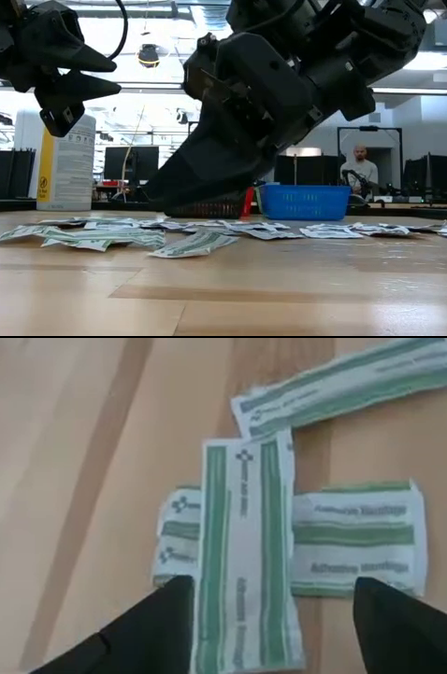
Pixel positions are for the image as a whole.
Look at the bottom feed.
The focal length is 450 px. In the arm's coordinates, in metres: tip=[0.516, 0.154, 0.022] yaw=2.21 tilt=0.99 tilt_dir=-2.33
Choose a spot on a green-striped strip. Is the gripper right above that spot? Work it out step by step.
Green-striped strip: at (245, 549)
Spot straight below the gripper: (292, 631)
Error right in the picture ~ -0.014 m
Error up in the picture ~ 0.029 m
Picture right, in the arm's axes = (cos(yaw), sin(yaw)) = (cos(2.21), sin(2.21)) = (-0.597, 0.803)
Picture up, in the arm's axes = (-sin(yaw), cos(yaw)) = (-0.803, -0.597)
Move = error right * picture right + error up * picture up = -0.014 * (-0.597, 0.803) + 0.029 * (-0.803, -0.597) = (-0.015, -0.029) m
Target = tip + move = (0.516, 0.154) + (-0.015, -0.029) = (0.501, 0.125) m
Distance to move = sqrt((-0.015)**2 + (-0.029)**2) = 0.033 m
Lined up (within 0.02 m)? 0.033 >= 0.02, so no
